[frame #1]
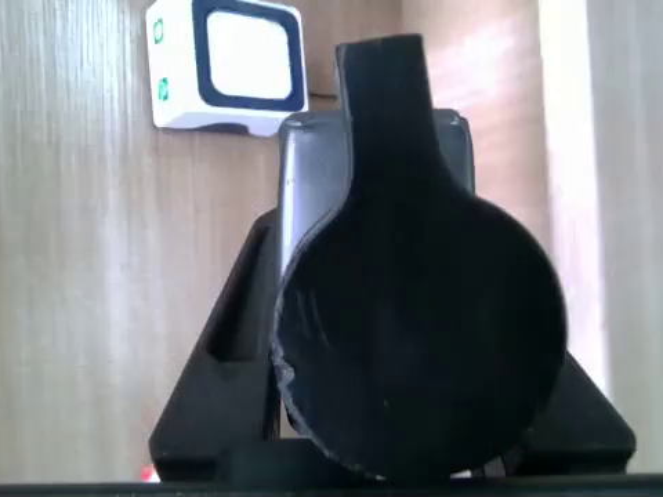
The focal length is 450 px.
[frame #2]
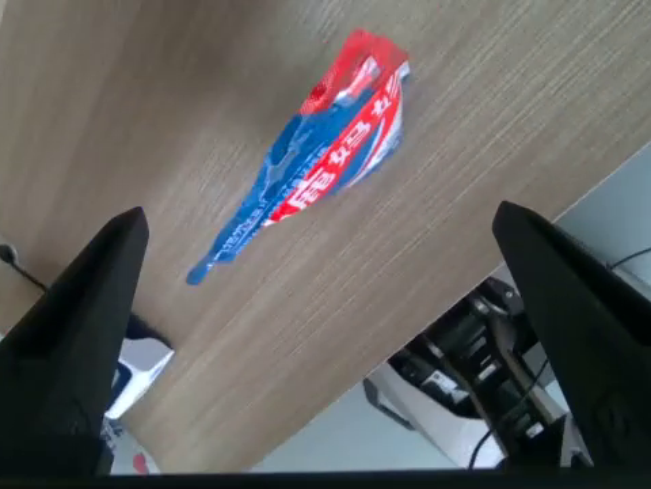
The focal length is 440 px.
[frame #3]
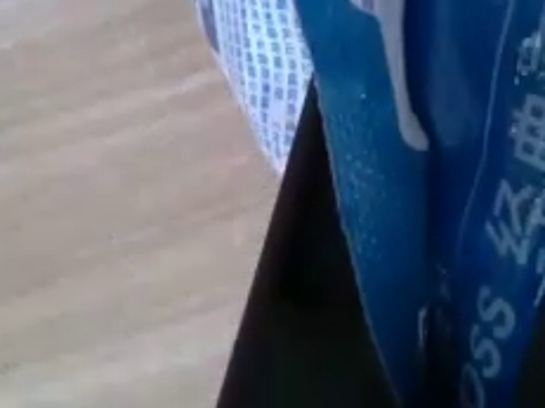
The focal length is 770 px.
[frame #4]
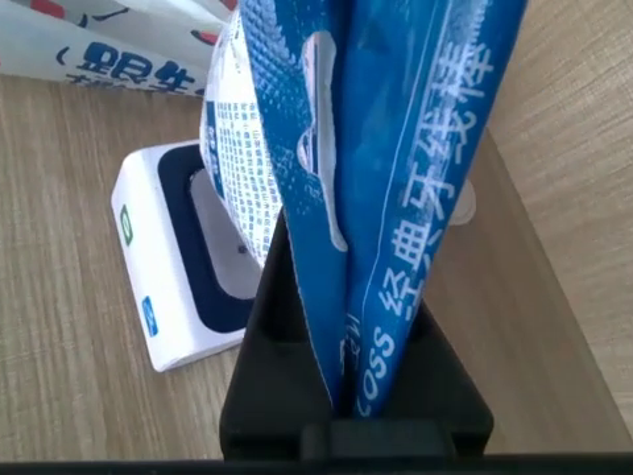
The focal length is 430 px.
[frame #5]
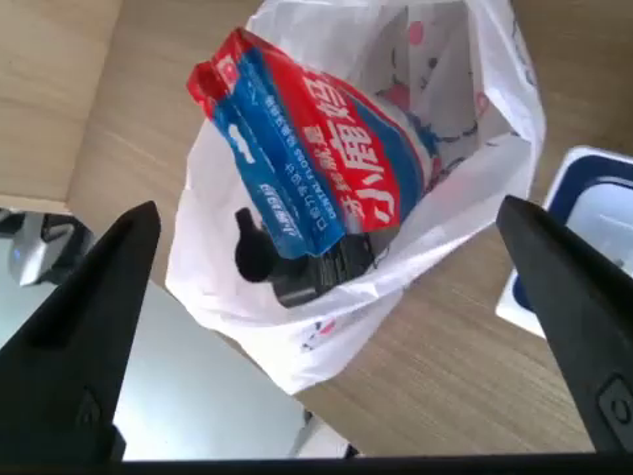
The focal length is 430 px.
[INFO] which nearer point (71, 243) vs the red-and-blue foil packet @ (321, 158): the red-and-blue foil packet @ (321, 158)
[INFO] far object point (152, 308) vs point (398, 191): point (152, 308)
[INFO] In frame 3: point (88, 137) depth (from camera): 240 millimeters
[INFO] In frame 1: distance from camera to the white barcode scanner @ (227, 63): 329 millimeters
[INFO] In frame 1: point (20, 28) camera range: 291 millimeters
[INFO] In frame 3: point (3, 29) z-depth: 234 millimeters
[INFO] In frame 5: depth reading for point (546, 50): 311 millimeters
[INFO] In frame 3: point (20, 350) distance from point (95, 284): 38 millimeters
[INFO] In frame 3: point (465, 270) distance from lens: 71 millimeters
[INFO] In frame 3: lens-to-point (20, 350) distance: 270 millimeters
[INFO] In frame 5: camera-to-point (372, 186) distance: 271 millimeters
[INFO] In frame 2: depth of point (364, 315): 410 millimeters
